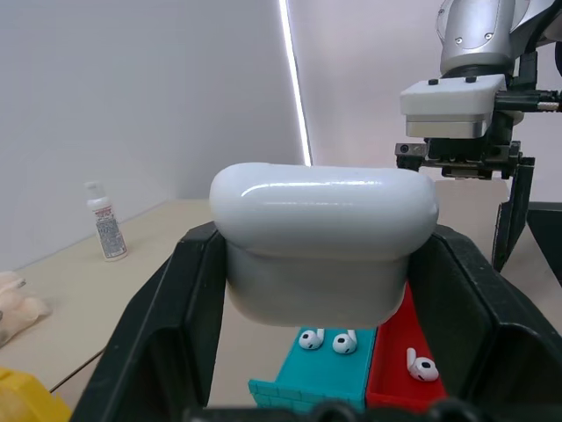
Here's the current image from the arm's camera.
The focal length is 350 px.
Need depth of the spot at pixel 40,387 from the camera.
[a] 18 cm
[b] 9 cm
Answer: [a]
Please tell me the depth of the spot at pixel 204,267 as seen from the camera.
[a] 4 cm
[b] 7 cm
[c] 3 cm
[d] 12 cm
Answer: [b]
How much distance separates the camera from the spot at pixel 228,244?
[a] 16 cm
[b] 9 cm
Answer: [b]
